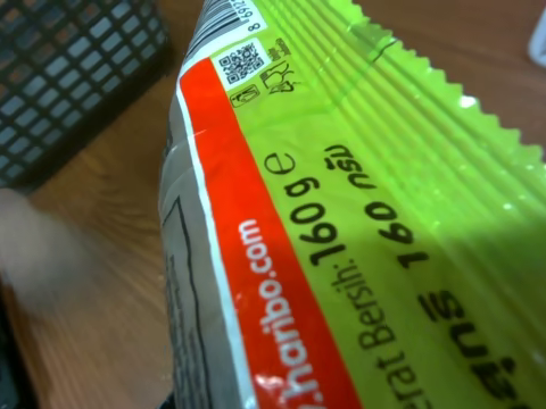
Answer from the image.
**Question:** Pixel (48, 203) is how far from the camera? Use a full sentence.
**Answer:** Looking through the camera, pixel (48, 203) is about 0.497 metres away.

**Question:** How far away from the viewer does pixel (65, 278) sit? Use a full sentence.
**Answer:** By my estimate, pixel (65, 278) is 0.423 metres from the camera.

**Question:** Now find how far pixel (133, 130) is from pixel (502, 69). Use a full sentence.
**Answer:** The estimated distance from pixel (133, 130) to pixel (502, 69) is 0.451 metres.

